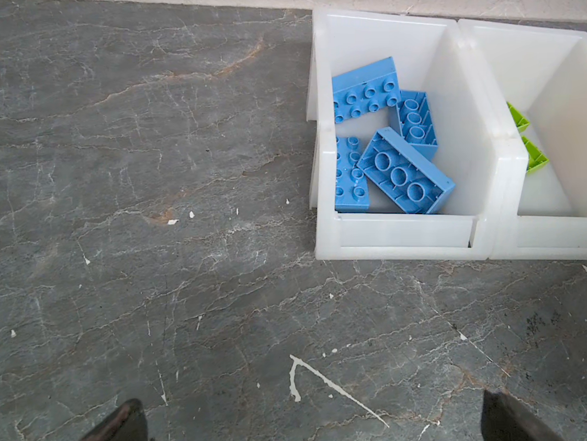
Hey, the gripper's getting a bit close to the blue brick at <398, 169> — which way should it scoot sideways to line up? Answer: Right.
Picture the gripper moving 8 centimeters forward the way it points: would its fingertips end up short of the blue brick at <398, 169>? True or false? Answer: True.
